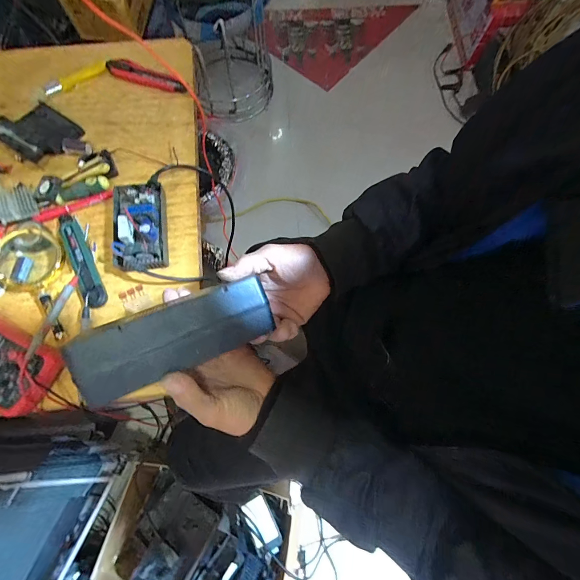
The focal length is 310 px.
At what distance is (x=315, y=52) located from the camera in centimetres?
128.8

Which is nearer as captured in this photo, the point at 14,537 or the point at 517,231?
the point at 517,231

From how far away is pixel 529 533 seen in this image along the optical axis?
7.81 inches

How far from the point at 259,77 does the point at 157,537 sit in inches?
55.68

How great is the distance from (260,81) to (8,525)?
1409 millimetres

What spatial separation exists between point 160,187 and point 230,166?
2.170ft

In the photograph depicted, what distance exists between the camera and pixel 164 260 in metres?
0.451

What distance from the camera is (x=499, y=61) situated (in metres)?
1.123

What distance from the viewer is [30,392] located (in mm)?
369

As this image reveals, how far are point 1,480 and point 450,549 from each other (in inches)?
24.75

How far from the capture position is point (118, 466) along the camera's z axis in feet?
2.084

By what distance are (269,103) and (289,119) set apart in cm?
11.1

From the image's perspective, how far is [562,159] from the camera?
200mm

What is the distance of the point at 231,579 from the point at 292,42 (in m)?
1.753

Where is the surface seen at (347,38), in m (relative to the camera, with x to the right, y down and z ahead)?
(0.245, -1.069, 1.361)

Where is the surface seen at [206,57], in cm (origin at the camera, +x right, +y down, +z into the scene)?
(-26.7, -73.9, 101.7)

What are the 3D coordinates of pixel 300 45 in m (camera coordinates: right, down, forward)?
(0.043, -0.994, 1.299)

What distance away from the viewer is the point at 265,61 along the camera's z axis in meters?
1.185

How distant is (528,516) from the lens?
7.80 inches

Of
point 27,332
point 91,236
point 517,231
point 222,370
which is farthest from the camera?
point 91,236

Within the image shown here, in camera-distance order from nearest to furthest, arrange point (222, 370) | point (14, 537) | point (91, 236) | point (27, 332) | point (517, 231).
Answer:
1. point (517, 231)
2. point (222, 370)
3. point (27, 332)
4. point (91, 236)
5. point (14, 537)

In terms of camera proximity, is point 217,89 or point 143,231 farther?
point 217,89

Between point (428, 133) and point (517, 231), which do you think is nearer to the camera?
point (517, 231)
